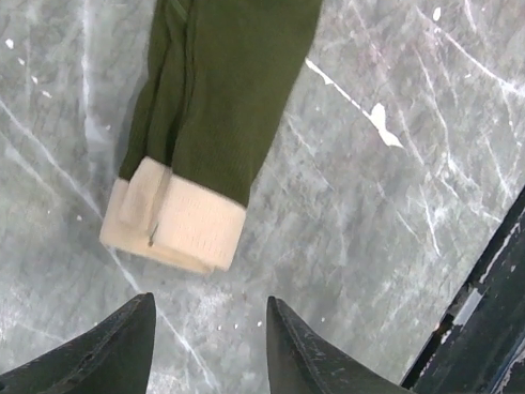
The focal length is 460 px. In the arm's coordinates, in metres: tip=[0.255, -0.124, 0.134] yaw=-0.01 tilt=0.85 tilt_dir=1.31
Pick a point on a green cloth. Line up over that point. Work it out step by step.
Green cloth: pixel (231, 38)
Where the gripper would land: (161, 266)
Error right in the image ≈ 0.037 m
Error up in the image ≈ 0.127 m
Image right, in the arm's axes = (cos(yaw), sin(yaw)) = (cos(-0.01), sin(-0.01)) = (1.000, -0.010)
Image up, in the arm's axes = (-sin(yaw), cos(yaw)) = (0.010, 1.000)
Move = error right × image right + error up × image up = 0.037 × (1.000, -0.010) + 0.127 × (0.010, 1.000) = (0.038, 0.127) m
Target = tip + move = (0.255, -0.124) + (0.038, 0.127) = (0.293, 0.003) m
Distance to move = √(0.038² + 0.127²) = 0.133 m
Lined up before moving (within 0.02 m)? 0.133 ≥ 0.02, so no
